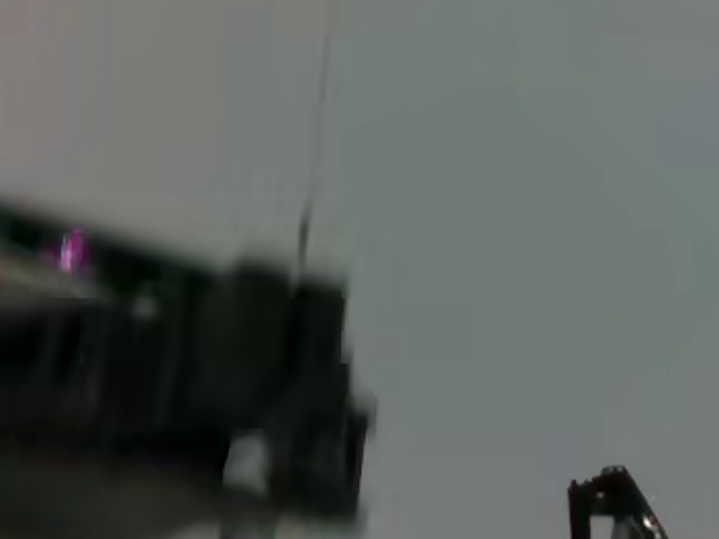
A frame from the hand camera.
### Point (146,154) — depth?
Close to 25.1 inches.

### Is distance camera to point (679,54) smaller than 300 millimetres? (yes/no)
No.

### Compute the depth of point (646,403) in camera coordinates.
Looks like 27.0 inches.

